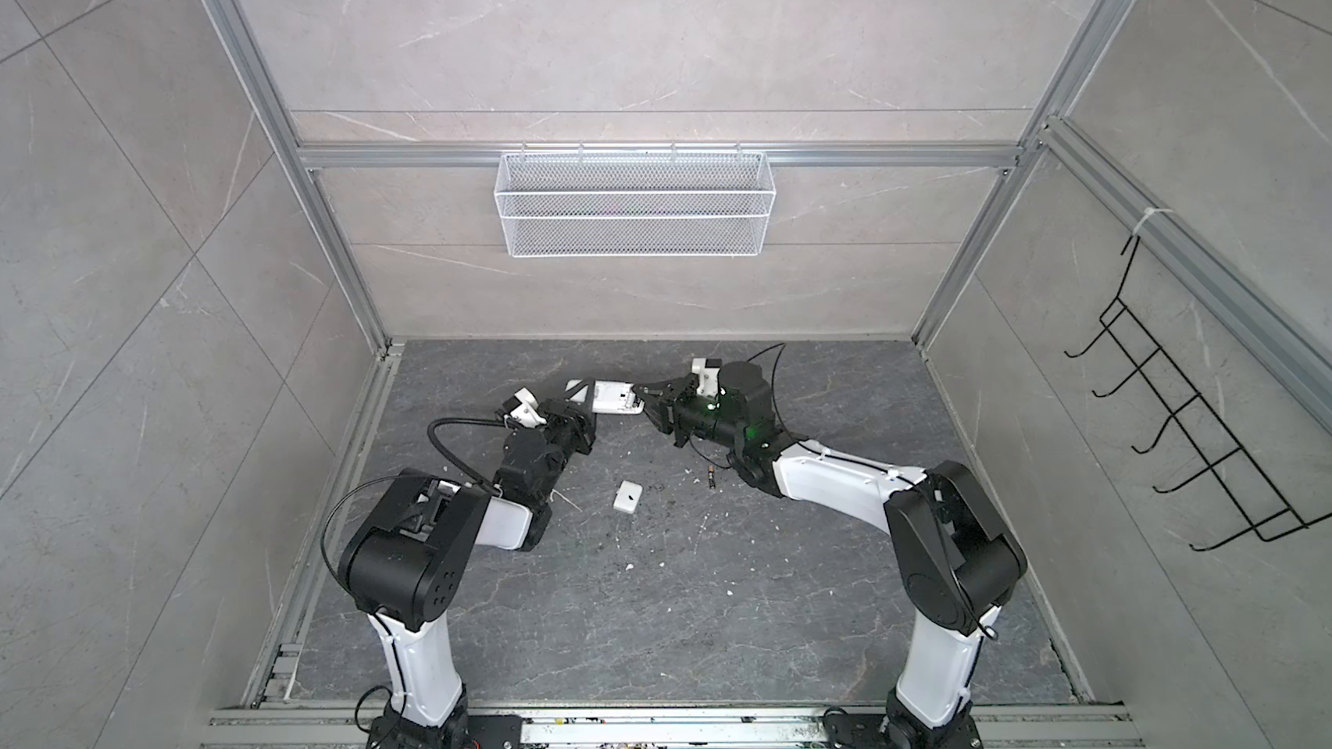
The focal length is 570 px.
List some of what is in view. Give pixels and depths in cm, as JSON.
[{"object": "left aluminium frame post", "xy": [251, 59], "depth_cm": 80.9}, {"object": "white wire mesh basket", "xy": [551, 215], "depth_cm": 101.4}]
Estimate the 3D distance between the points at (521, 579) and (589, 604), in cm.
11.7
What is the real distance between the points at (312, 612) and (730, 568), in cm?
65.0
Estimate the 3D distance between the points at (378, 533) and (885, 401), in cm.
96.5
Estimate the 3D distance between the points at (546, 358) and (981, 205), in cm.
87.0
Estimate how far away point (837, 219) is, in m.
1.051
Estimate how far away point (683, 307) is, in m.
1.205
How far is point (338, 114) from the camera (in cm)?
89.5
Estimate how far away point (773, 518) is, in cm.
96.3
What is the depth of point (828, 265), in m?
1.117
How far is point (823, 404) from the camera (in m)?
1.123
